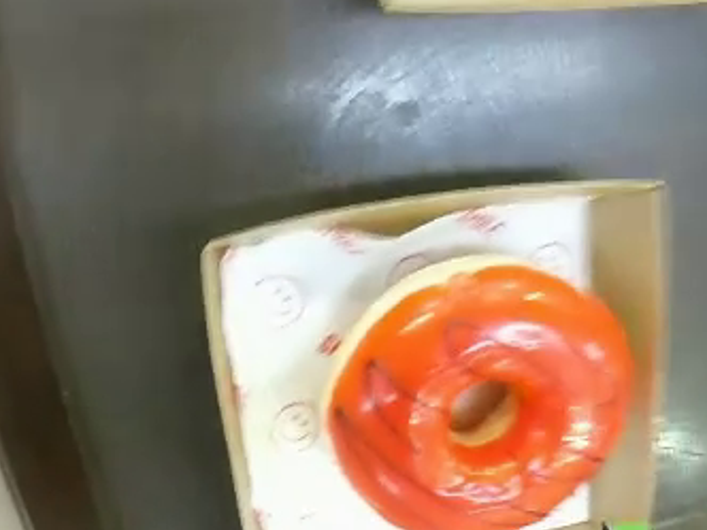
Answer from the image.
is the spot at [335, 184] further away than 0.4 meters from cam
nope

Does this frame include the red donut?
yep

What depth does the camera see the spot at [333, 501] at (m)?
0.248 meters

